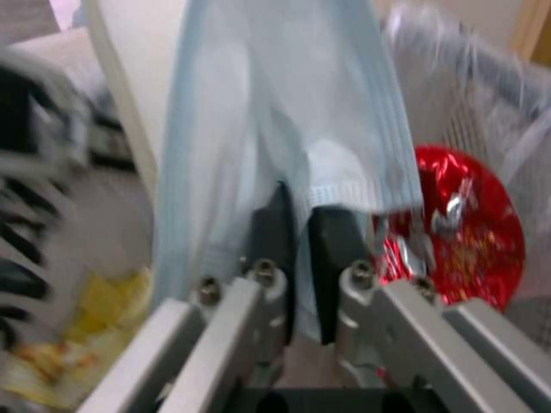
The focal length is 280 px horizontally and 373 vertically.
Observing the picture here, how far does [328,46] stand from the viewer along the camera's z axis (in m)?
0.116

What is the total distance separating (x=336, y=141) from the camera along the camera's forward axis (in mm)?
117

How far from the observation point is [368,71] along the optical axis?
115 mm

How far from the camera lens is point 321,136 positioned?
11.9cm

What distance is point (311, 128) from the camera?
120 mm

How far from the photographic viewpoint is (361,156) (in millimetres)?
116
